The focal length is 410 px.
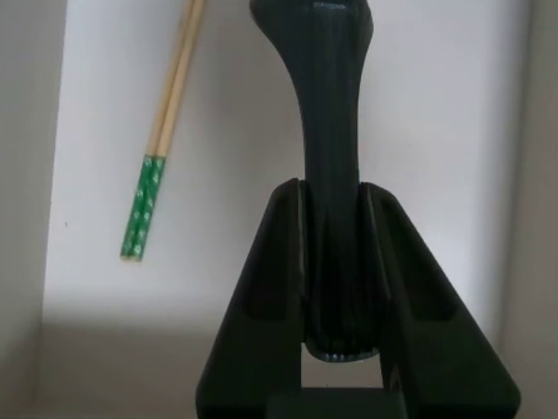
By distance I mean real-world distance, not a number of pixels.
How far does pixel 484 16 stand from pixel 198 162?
233 mm

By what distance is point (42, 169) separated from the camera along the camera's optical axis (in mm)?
287

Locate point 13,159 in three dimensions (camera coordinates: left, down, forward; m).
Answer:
(0.162, -0.030, 0.259)

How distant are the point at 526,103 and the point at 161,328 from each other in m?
0.304

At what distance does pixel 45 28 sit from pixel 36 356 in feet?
0.746

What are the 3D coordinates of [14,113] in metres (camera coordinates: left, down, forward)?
(0.159, -0.058, 0.255)

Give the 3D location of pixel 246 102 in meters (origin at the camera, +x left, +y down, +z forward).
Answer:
(0.023, -0.078, 0.299)

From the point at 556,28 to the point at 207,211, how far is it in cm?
25.8

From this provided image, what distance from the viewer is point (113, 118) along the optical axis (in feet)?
0.990

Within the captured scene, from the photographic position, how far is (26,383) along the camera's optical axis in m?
0.294

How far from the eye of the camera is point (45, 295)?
0.301 m

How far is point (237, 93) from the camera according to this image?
30.0 cm

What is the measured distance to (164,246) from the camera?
303mm

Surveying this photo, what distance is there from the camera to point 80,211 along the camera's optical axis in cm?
30.0

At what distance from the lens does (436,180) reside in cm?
29.8

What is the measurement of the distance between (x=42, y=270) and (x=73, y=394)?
0.317 feet

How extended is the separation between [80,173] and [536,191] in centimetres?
31.1

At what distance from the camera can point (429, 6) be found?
0.940 ft
